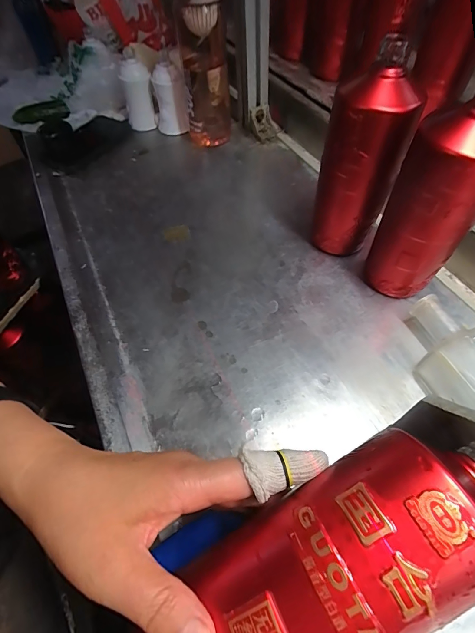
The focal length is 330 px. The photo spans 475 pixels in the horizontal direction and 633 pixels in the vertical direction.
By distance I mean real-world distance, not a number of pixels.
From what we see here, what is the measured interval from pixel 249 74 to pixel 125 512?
0.698 m

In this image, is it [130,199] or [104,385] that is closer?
[104,385]

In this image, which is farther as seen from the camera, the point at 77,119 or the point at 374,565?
the point at 77,119

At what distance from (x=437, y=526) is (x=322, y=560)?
0.054 metres

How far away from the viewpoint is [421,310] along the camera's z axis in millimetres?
361

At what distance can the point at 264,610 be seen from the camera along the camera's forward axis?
5.99 inches

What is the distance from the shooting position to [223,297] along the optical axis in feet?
1.363

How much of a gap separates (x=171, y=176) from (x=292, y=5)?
0.507 m

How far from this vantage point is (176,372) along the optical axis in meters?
0.354

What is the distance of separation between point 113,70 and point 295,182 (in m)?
0.496

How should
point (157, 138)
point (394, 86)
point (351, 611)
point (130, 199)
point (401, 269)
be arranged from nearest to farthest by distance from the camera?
point (351, 611)
point (394, 86)
point (401, 269)
point (130, 199)
point (157, 138)

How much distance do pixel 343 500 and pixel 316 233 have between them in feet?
1.164

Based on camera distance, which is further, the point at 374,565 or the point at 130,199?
the point at 130,199

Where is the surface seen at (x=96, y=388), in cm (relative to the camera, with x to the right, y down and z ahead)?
(-14.2, 7.3, 33.8)

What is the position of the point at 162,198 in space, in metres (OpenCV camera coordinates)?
(-0.124, -0.195, 0.552)

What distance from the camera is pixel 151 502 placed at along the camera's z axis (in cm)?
17.5

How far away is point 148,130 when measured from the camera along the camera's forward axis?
0.709m

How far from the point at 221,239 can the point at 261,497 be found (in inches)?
14.77

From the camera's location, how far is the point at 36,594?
0.228m

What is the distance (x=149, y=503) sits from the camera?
17.4 cm

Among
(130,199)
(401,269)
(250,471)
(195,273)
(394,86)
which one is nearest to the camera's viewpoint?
(250,471)

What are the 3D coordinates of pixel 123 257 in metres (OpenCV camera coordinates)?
(-0.156, -0.081, 0.457)

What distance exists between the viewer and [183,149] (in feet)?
2.101
